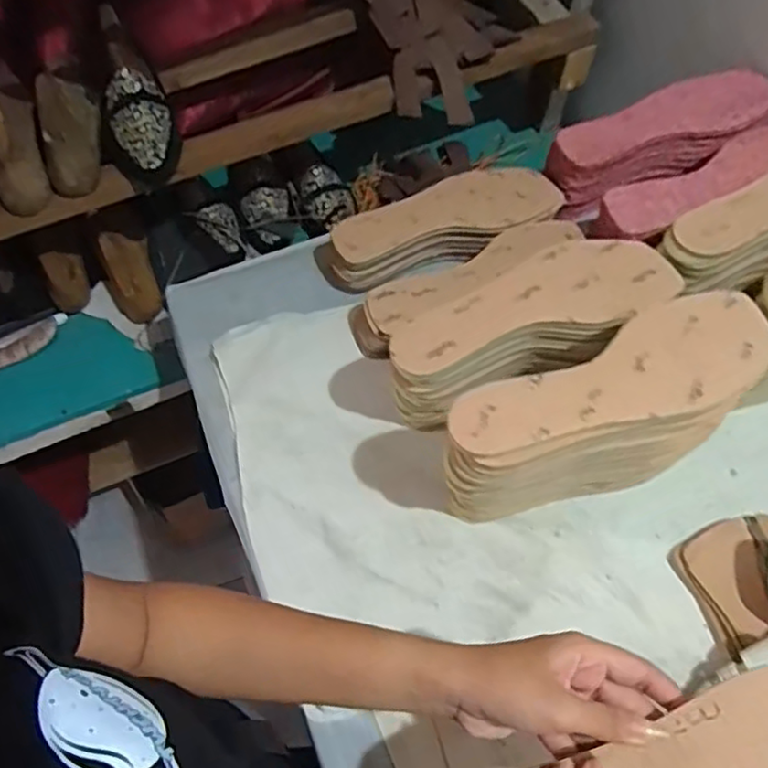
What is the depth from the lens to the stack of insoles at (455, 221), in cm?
71.2
